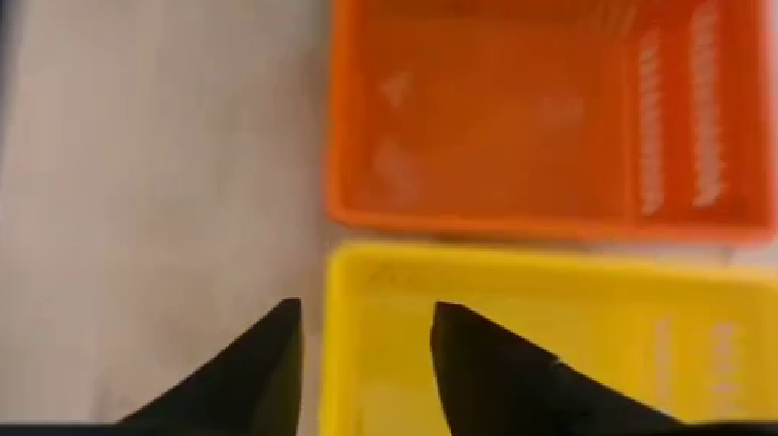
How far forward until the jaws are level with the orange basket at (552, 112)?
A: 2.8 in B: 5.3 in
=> B
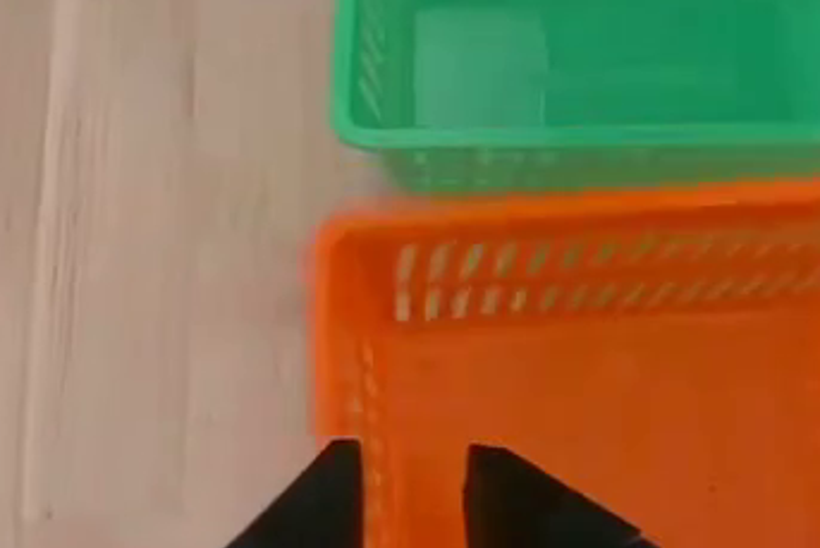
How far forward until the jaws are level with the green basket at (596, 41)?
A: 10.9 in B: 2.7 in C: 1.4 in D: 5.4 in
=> D
